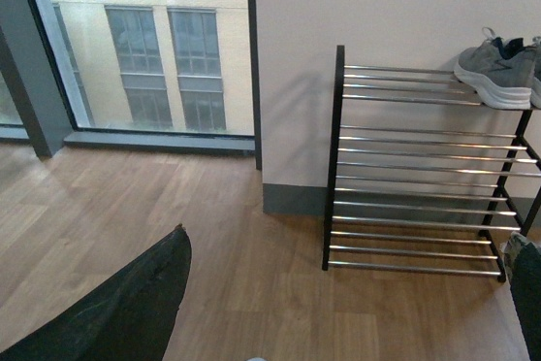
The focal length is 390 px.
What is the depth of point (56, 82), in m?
1.514
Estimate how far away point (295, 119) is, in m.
0.996
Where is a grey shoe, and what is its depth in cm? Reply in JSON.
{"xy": [498, 68], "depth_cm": 69.2}
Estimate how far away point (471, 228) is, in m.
1.031
